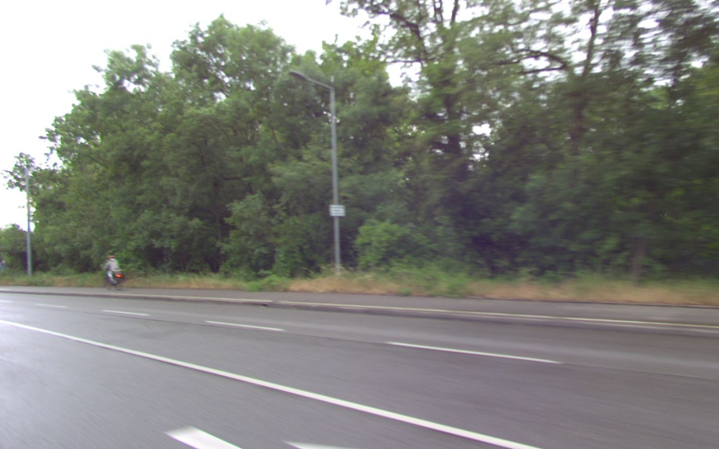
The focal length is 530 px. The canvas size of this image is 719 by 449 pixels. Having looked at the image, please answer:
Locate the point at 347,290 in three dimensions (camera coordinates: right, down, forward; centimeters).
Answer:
(-38, 230, 1902)

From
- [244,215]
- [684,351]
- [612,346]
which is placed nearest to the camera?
[684,351]

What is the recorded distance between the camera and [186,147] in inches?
1152

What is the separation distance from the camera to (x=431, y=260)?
20585 mm

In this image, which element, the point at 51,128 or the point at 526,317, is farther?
the point at 51,128

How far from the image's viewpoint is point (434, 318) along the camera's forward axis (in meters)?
12.3

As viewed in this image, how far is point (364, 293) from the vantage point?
1841 cm

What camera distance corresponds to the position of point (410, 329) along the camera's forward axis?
10.9m

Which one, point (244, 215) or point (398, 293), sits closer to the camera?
point (398, 293)

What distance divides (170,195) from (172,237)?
3.58m

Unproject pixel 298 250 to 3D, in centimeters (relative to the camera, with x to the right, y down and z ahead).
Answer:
(-272, 119, 2444)

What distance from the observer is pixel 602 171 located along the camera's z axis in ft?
49.7

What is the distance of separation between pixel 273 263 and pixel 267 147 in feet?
18.1

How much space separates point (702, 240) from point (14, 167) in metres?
56.2

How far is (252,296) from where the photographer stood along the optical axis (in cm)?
2181

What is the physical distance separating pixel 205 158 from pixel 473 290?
19445 millimetres

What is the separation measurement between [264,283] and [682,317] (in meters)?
16.9

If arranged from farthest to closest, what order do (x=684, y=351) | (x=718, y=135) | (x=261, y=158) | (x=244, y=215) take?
1. (x=244, y=215)
2. (x=261, y=158)
3. (x=718, y=135)
4. (x=684, y=351)

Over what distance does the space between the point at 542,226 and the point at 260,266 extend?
46.4ft

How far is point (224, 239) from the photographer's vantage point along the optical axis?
3274 centimetres

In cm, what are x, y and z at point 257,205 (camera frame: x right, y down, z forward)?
(-481, -86, 2602)

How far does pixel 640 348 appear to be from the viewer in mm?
7598

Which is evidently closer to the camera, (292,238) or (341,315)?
(341,315)
